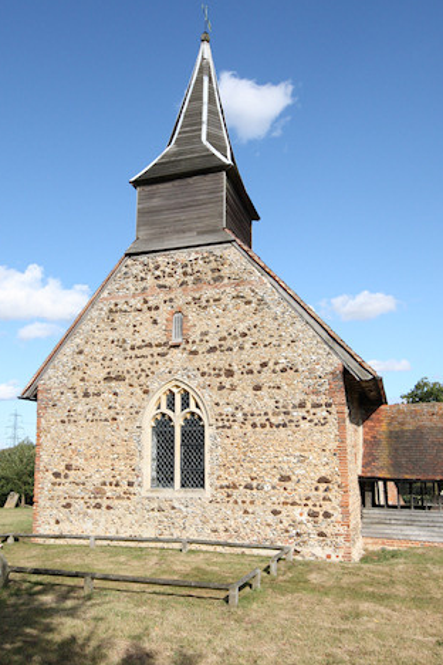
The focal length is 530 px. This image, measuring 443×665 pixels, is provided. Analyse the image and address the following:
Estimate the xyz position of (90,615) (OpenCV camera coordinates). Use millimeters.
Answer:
(-2085, 4497, 8210)

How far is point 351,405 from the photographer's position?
1492cm

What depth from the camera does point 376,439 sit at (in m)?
16.6

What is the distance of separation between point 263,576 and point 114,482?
5.97 m

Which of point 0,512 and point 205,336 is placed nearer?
point 205,336

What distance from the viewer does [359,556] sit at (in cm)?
1395

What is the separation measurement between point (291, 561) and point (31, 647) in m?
7.53

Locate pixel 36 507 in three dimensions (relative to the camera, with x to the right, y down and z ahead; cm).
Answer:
(-570, 540, 1606)

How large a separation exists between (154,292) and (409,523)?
10285 millimetres

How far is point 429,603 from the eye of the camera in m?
9.53

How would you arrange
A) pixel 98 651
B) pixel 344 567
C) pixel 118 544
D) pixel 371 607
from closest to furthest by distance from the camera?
1. pixel 98 651
2. pixel 371 607
3. pixel 344 567
4. pixel 118 544

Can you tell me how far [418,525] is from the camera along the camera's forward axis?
15321 millimetres

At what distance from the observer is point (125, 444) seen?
15610 millimetres

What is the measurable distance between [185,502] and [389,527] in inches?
242

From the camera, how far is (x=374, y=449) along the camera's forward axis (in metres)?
16.2

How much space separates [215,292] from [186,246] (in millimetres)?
1861

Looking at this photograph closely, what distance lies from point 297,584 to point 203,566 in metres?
2.51

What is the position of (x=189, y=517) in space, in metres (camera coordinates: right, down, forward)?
(-0.89, 5.14, 14.47)

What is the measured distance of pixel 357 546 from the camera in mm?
14016

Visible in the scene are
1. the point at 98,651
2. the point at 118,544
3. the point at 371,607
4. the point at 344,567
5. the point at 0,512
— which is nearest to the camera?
the point at 98,651

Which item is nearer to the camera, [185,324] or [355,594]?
[355,594]

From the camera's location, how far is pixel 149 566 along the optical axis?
12.2 metres
